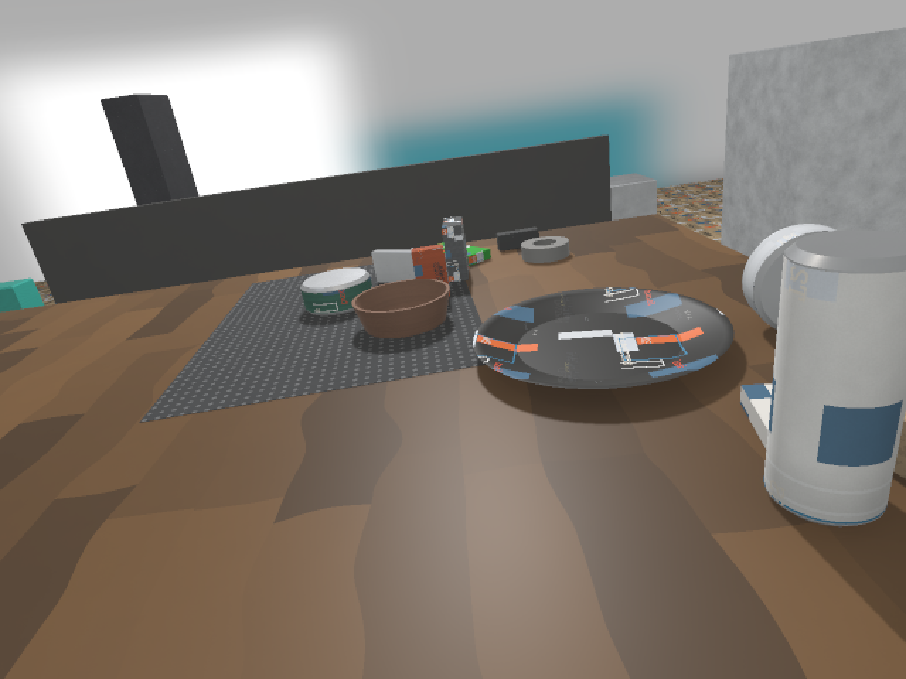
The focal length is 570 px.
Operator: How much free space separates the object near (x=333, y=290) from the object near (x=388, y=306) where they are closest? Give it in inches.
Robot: 1.3
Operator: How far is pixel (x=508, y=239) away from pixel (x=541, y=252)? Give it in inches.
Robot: 3.7
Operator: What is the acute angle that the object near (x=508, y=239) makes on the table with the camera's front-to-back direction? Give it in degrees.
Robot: 88
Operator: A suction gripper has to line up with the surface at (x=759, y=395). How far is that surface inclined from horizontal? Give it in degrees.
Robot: 1
